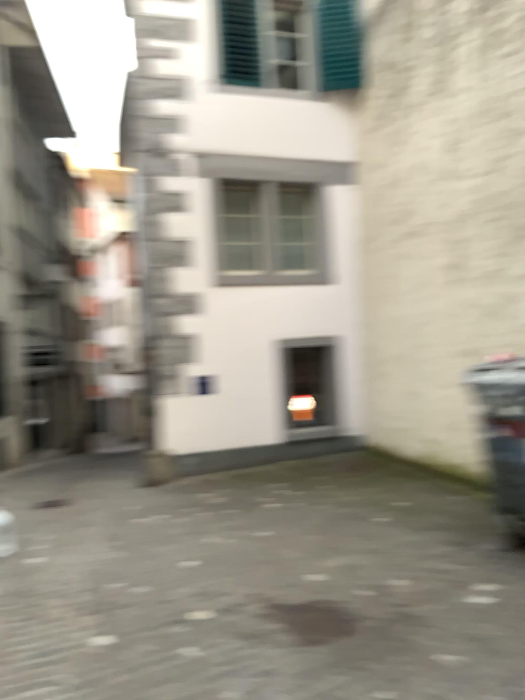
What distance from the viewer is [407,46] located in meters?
2.34

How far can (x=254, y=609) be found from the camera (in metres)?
3.54

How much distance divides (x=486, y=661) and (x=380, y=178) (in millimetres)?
2241

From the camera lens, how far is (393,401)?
2.17 metres

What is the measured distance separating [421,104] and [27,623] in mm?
3744

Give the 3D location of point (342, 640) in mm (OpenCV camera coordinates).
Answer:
(405, 1511, 3061)

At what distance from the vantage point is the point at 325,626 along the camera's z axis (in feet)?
10.6

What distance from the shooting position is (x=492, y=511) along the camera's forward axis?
4.58 m

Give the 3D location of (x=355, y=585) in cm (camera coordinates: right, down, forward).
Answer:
(58, 150, 373)

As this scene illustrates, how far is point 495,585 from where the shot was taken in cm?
349

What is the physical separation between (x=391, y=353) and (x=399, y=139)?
2.59 ft

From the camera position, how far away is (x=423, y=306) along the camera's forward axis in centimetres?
181

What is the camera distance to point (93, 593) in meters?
4.11

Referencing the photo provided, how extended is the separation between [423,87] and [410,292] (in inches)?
26.9

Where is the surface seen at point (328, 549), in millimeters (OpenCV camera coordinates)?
(486, 1518, 4453)

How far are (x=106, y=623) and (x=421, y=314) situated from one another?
9.49 feet

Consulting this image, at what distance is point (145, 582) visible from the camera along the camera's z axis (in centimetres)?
420
